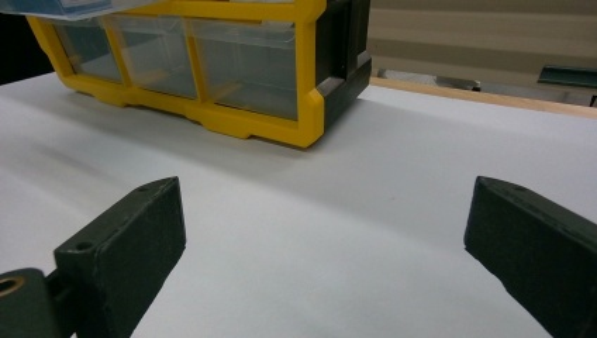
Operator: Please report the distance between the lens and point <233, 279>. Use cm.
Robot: about 16.9 cm
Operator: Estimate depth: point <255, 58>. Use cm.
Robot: about 26.0 cm
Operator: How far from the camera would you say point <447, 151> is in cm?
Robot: about 27.0 cm
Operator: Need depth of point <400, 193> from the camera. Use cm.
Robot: about 22.3 cm
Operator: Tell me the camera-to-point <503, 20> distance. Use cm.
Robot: about 107.8 cm
